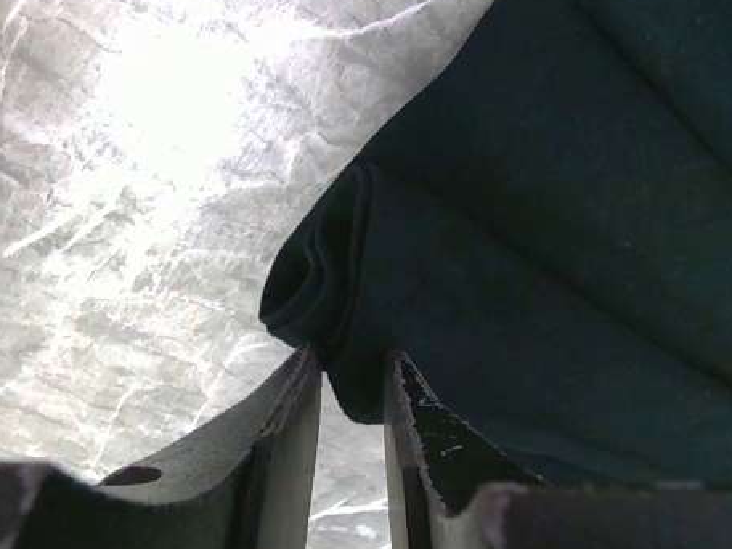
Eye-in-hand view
Q1. between point (288, 366) and point (538, 516) which is further from camera
A1. point (288, 366)

Q2. Which is the far one, point (442, 36) or point (451, 471)?
A2. point (442, 36)

Q3. what's the real distance point (288, 366) to point (442, 36)
Give it in centimetres. A rough figure will do. Number only.
A3. 8

Q4. what is distance of point (154, 456) to the camera
Give it in centimetres. A rough figure will do. Number only.
A4. 8

Q5. Tell me the distance from the camera to point (283, 445). Give it in centimetres. A rough figure will do. Number only.
A5. 9

